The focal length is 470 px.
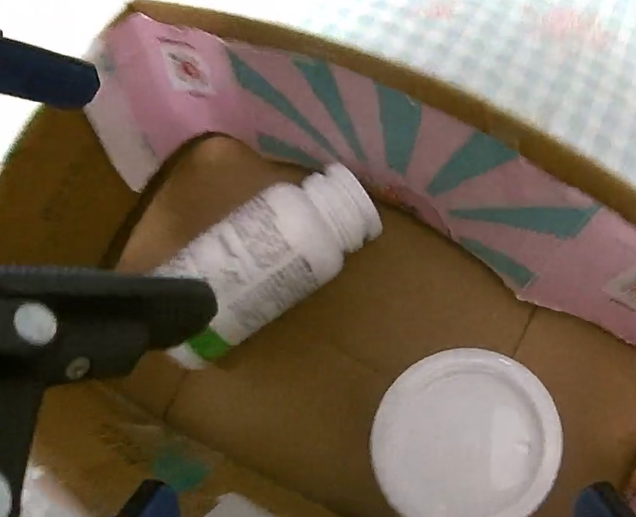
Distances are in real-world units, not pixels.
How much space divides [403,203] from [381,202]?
1.4 cm

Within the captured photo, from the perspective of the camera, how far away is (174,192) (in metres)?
0.253

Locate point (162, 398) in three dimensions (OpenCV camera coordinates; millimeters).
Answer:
(-79, 66, 216)

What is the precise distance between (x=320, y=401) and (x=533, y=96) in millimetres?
200

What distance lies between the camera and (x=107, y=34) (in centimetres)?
18.6

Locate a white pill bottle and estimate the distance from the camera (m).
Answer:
[275,261], 0.190 m

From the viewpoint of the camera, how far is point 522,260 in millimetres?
185

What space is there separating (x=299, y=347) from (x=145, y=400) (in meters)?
0.085

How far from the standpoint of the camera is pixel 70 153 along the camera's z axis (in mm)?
212

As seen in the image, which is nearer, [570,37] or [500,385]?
[500,385]

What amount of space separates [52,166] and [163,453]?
0.150m

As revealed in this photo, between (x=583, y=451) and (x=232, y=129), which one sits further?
(x=232, y=129)

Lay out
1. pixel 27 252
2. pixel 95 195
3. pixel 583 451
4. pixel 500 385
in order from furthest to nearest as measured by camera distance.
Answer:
pixel 95 195, pixel 27 252, pixel 583 451, pixel 500 385

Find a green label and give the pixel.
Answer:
(209,345)

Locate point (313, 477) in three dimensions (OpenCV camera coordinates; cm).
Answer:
(-0.4, 9.7, 19.3)

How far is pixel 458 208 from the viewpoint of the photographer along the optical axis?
0.618 feet

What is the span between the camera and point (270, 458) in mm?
199

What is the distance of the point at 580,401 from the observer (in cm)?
18.1

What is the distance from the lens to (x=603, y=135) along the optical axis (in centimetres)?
21.7
